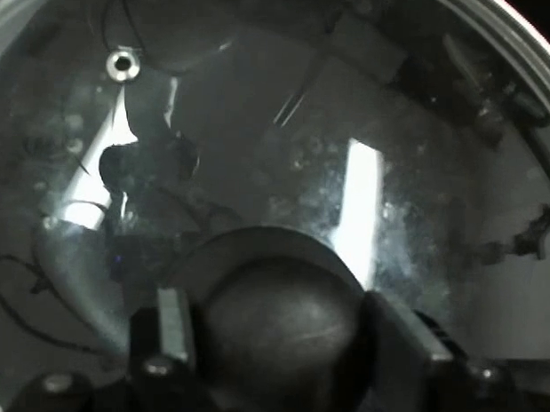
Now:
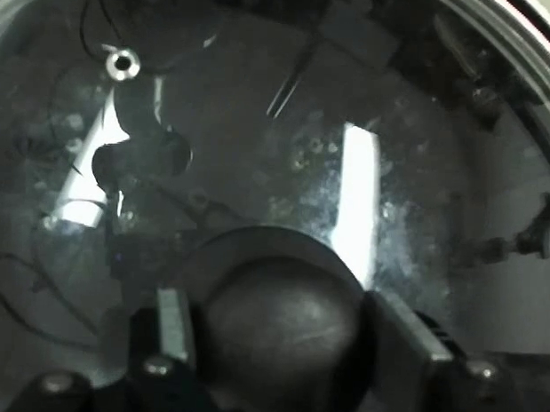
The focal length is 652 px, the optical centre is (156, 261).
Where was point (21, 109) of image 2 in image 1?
moved
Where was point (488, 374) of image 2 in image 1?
on the gripper
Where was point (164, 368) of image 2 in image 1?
on the gripper
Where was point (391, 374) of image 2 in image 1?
on the gripper
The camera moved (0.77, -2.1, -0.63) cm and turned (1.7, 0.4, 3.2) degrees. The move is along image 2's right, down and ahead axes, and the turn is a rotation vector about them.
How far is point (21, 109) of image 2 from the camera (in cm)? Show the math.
In image 1: it moved, so can't triangulate
Depth ≈ 22.0 cm
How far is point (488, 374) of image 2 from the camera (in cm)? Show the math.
In image 1: it moves with the camera, so can't triangulate
Depth ≈ 12.4 cm
